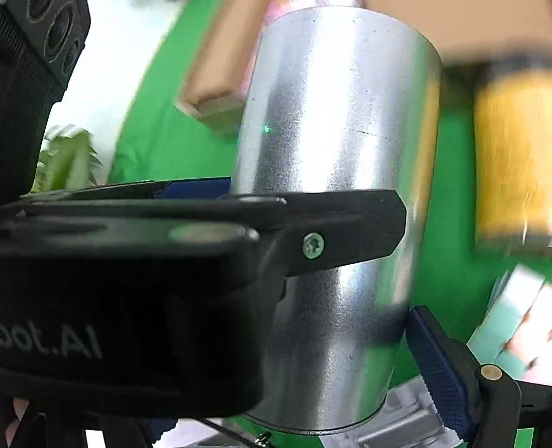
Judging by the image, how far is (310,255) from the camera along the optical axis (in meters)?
0.06

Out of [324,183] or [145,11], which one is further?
[145,11]

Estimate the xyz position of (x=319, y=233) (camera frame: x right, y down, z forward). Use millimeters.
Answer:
(9, 2, 64)

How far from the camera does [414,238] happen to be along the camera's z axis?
0.09 metres

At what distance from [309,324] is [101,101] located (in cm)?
106.5

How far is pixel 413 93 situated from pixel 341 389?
0.10 metres

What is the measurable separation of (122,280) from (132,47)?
1129mm

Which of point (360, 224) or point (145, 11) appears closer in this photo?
point (360, 224)

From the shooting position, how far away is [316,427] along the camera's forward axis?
0.293ft

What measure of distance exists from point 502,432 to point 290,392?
2.60 inches

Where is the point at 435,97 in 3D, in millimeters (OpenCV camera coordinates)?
(57, -47, 93)

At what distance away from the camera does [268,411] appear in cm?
9.1

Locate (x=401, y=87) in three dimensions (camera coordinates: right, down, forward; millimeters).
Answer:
(39, -44, 85)

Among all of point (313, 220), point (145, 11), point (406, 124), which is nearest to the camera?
point (313, 220)

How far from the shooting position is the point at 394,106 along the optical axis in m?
0.09

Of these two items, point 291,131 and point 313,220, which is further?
point 291,131

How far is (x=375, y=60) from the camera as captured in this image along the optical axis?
83 mm

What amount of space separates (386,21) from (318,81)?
0.04 metres

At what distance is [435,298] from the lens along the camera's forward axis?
0.20 metres

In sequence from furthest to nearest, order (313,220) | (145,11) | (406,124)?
1. (145,11)
2. (406,124)
3. (313,220)

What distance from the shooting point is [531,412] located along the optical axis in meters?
0.05

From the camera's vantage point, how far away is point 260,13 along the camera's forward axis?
0.39m

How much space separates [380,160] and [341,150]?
1.2 cm
